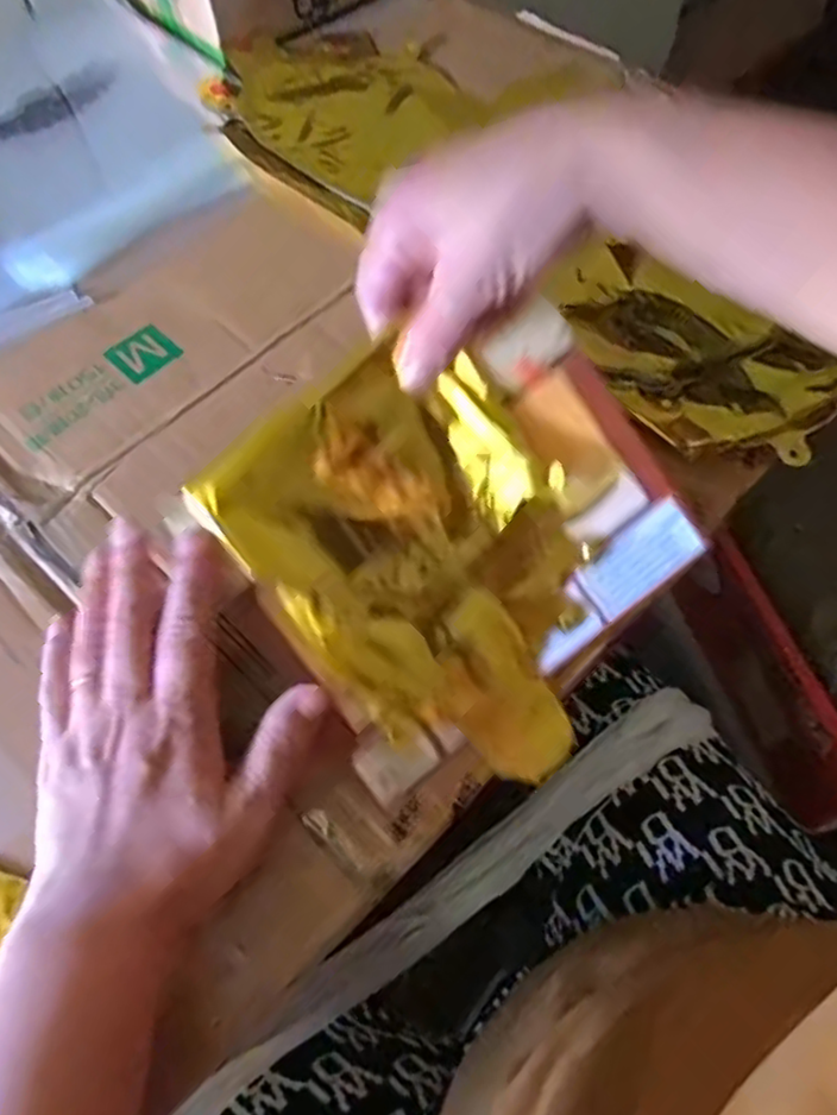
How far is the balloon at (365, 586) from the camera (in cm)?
33.9
